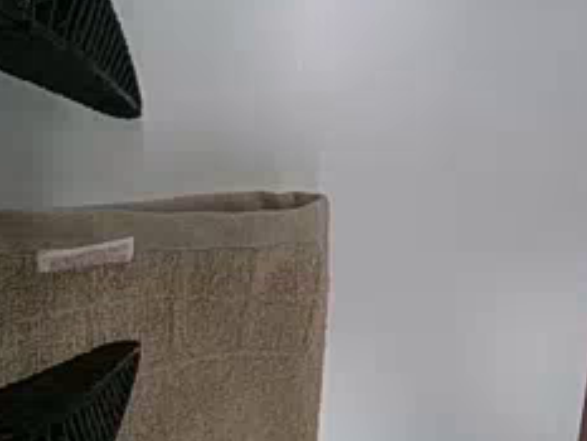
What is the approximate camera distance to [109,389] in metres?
0.163

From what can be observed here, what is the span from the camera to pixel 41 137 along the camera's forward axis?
7.35 inches

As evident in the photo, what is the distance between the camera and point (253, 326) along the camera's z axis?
0.239 meters

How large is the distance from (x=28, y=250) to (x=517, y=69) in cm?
31.0

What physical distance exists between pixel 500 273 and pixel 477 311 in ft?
0.113

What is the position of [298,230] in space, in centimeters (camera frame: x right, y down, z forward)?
(0.3, 0.4, 23.9)

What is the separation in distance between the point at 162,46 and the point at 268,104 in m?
0.051

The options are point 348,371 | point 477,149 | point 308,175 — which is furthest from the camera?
point 477,149

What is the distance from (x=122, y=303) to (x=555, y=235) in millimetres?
352

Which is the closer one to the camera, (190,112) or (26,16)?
(26,16)

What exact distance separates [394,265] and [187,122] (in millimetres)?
147

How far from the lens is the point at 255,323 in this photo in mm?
240

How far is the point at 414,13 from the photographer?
0.285 meters

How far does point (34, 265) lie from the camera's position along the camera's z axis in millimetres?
188

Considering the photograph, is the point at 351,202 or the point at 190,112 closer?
the point at 190,112

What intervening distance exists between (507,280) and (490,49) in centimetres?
16.5

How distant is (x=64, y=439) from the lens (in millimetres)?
141

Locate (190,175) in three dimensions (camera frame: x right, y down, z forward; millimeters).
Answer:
(-40, -18, 222)

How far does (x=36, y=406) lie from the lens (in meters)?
0.142

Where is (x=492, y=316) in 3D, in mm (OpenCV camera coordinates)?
(144, 69, 382)

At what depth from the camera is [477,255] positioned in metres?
0.357

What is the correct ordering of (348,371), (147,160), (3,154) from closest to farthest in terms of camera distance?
(3,154)
(147,160)
(348,371)

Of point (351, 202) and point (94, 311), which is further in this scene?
point (351, 202)
